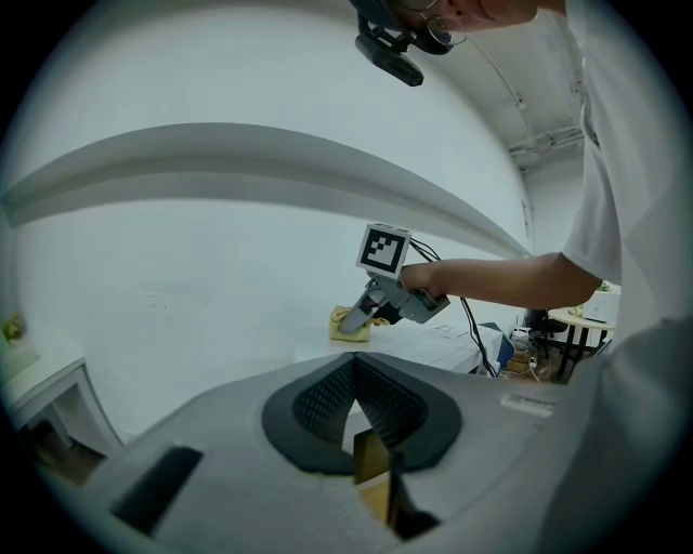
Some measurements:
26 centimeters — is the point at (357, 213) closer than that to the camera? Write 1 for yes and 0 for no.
0
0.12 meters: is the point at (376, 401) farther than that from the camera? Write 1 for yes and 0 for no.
0
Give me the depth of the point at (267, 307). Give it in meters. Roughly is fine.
That's 0.48 meters.
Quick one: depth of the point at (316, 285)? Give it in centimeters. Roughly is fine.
Estimated at 55 centimeters.
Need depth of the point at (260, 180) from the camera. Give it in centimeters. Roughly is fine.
Estimated at 46 centimeters.
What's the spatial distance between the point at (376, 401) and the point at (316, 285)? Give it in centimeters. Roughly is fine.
Close to 48 centimeters.
